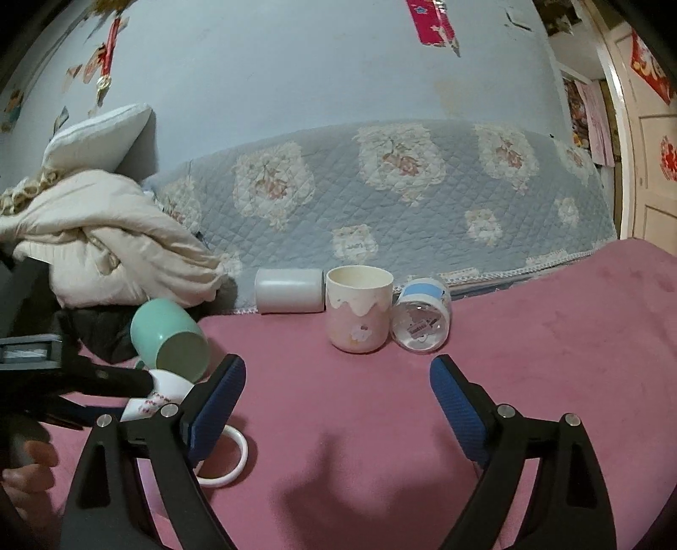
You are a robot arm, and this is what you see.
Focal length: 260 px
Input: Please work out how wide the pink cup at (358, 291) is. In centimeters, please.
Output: I'd put it at 7.5 cm.
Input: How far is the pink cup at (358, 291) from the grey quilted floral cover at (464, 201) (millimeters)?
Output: Around 387 mm.
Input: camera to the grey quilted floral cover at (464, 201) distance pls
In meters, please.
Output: The grey quilted floral cover at (464, 201) sits about 0.504 m away.
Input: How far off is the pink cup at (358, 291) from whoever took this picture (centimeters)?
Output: The camera is 28.4 cm from the pink cup at (358, 291).
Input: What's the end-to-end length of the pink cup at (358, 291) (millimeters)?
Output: About 118 mm.
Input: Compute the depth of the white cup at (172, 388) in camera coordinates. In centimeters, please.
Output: 13.8 cm or so.
